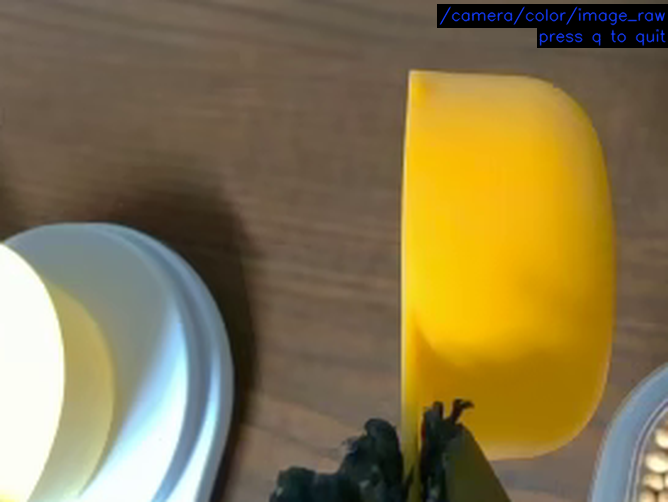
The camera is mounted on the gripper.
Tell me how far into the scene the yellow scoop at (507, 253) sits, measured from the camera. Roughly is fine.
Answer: approximately 11 centimeters
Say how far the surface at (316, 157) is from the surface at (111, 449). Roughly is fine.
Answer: approximately 15 centimeters
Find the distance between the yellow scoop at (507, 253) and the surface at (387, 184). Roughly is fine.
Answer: approximately 23 centimeters
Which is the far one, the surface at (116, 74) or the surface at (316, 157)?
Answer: the surface at (116, 74)
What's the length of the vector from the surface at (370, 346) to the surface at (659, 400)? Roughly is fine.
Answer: approximately 13 centimeters
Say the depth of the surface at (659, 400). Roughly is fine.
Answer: approximately 21 centimeters
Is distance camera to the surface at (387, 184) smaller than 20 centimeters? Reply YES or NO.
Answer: NO
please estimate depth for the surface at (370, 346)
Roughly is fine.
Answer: approximately 32 centimeters
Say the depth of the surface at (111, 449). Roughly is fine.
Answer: approximately 31 centimeters
